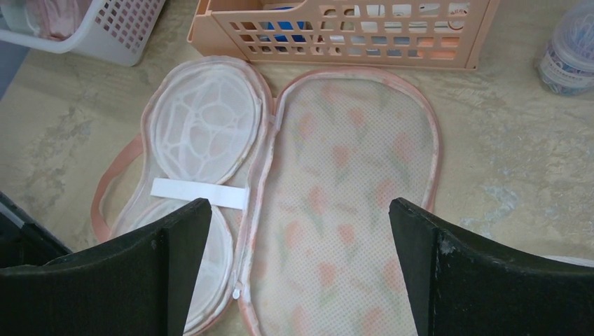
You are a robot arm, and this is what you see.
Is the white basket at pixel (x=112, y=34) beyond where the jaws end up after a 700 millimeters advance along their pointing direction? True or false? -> false
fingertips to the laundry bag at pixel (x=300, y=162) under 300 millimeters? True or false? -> true
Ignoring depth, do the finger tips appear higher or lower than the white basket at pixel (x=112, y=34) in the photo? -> lower
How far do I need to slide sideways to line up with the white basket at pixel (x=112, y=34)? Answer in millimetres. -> 236 millimeters left
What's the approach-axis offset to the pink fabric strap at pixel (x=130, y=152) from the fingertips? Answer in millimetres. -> approx. 195 millimeters
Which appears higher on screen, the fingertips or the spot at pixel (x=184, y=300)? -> the fingertips
